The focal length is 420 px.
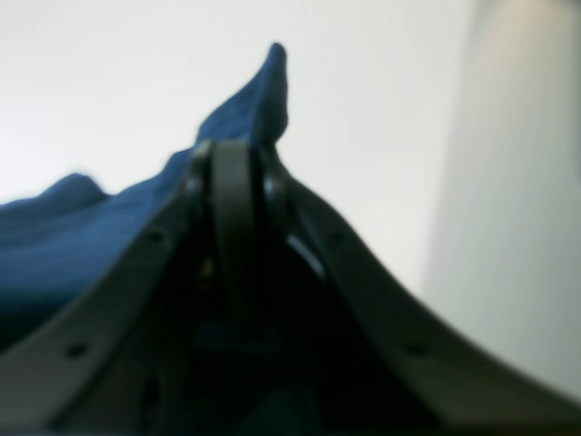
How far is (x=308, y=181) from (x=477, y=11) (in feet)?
0.77

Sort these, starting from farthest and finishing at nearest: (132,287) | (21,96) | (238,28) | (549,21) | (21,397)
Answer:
(549,21) > (238,28) > (21,96) > (132,287) > (21,397)

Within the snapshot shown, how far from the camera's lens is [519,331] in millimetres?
252

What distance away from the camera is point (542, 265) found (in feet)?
0.90

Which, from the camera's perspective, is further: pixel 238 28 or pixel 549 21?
pixel 549 21

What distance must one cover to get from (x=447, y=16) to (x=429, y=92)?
89 mm

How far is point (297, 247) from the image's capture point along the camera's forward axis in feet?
0.30

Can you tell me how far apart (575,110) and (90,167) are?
1.137ft

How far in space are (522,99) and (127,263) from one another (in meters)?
0.34

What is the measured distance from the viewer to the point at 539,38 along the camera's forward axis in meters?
0.36

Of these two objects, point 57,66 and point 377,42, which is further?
point 377,42

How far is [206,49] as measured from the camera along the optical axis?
10.95 inches

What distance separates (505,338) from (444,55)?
0.679 feet

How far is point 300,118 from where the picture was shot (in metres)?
0.27

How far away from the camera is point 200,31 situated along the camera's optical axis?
283 mm

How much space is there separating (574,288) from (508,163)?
8.7cm

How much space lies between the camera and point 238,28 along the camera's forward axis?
0.29m

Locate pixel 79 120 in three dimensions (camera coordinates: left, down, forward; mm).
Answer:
(123, -57, 235)

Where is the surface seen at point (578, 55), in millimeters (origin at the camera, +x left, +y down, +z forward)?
(-235, -134, 365)

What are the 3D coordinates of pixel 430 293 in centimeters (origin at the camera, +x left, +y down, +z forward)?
(-7.7, 4.2, 24.7)

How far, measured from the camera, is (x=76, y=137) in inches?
9.06

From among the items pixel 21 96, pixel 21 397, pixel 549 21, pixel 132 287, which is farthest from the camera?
pixel 549 21

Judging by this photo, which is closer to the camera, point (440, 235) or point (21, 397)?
point (21, 397)
